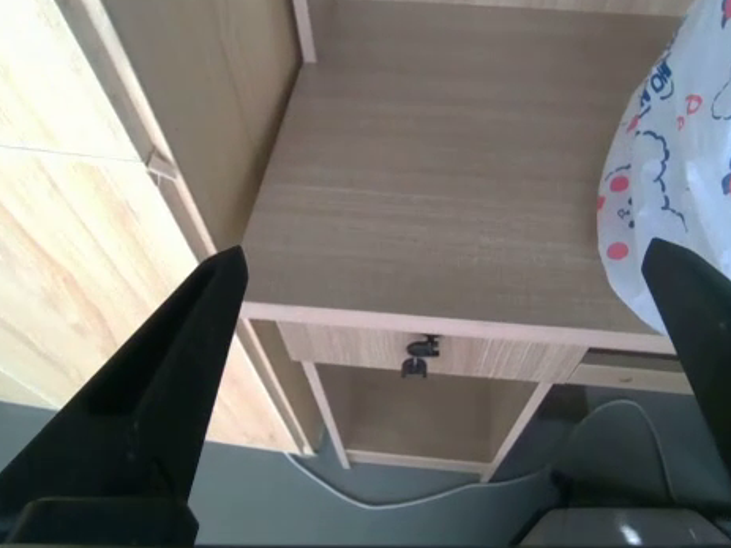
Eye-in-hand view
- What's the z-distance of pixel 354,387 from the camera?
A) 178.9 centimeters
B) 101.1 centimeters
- B
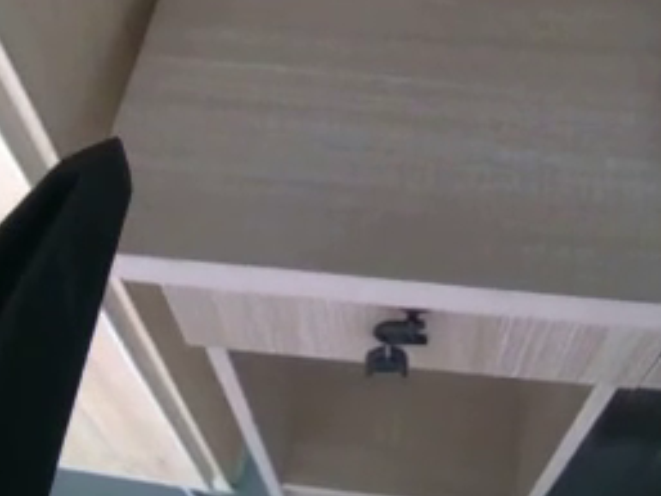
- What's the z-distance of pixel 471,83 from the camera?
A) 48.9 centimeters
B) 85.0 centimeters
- A
